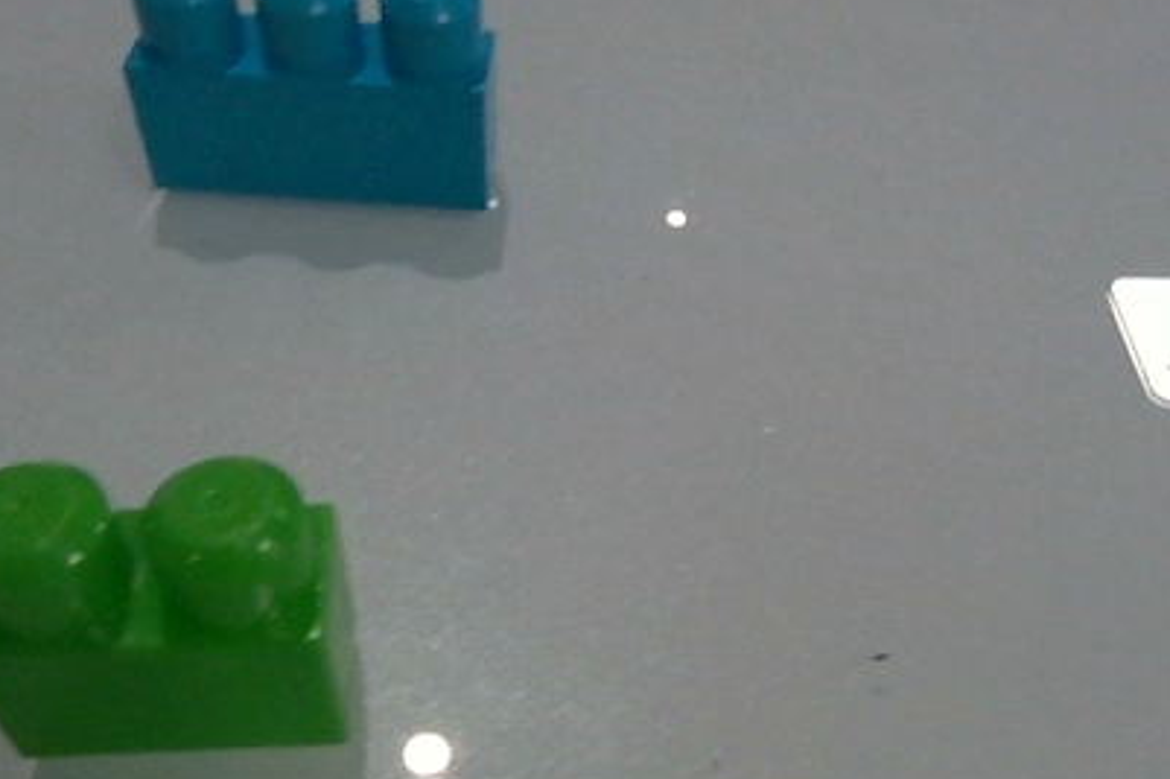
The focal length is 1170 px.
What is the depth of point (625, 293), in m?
0.325
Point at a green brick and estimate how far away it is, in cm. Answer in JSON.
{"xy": [156, 608], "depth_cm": 19.8}
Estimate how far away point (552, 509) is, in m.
0.275
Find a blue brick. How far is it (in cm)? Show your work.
Location: (310, 83)
Endpoints: (126, 66), (484, 90)
Apparent span = sqrt((484 - 126)^2 + (90 - 66)^2) = 359 px
Real span ≈ 9.4 cm
Distance = focal length * real span / apparent span = 1170 * 9.4 / 359 = 30.6 cm
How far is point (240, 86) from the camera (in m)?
0.307
